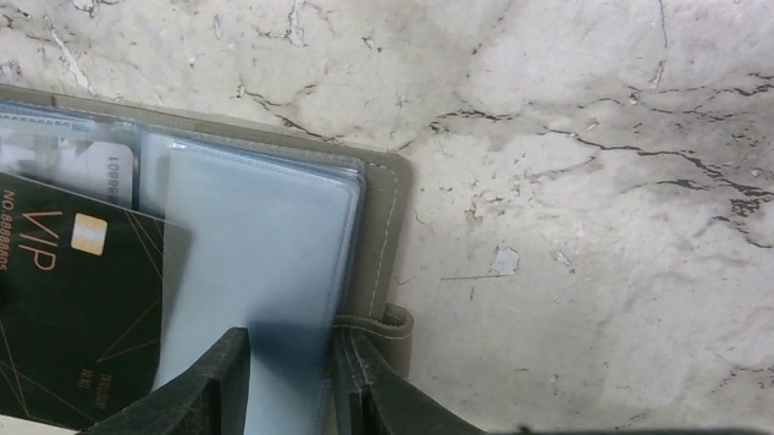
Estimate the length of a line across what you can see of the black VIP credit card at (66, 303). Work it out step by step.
Actual size ≈ 4.6 cm
Opposite edges: (6, 298), (161, 311)
Size in the image = √((161 - 6)² + (311 - 298)²) = 156 px
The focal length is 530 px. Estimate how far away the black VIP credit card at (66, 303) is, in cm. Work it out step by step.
Depth = focal length · actual size / size in the image = 530 · 4.6 / 156 = 15.6 cm
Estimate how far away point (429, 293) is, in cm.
14.6
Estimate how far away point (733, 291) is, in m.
0.125
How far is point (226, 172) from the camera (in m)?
0.136
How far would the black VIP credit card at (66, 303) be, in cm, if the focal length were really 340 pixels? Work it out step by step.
Depth = focal length · actual size / size in the image = 340 · 4.6 / 156 = 10.0 cm
